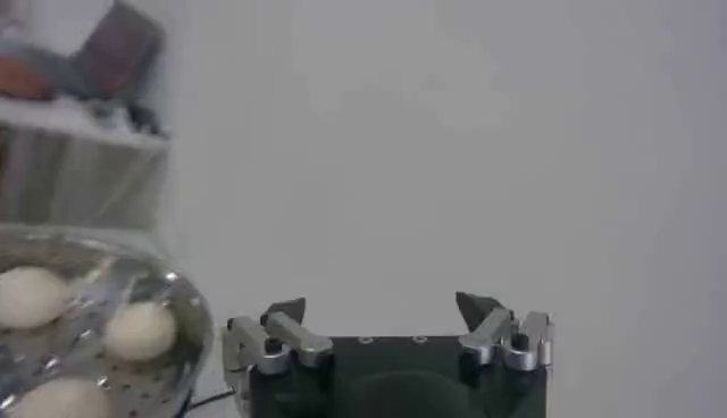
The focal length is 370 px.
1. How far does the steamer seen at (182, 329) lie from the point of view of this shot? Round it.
About 46 cm.
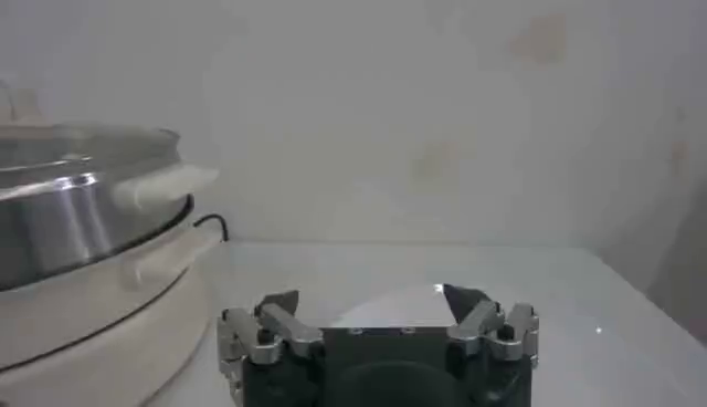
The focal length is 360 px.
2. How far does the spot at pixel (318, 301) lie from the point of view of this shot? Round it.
About 47 cm.
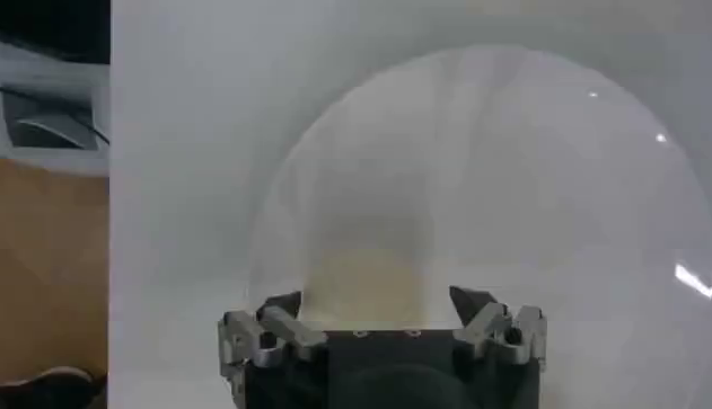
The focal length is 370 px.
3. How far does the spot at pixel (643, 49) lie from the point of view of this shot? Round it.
About 25 cm.
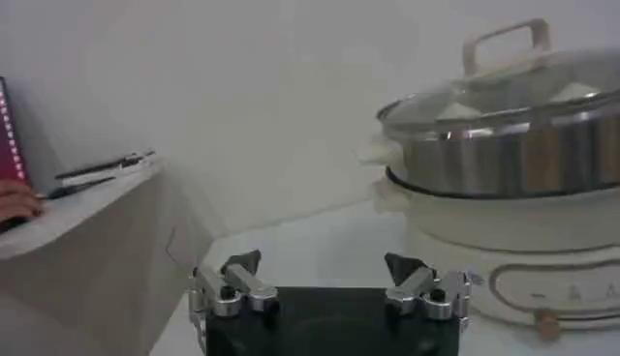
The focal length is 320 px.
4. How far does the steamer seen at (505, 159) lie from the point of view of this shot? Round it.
About 25 cm.
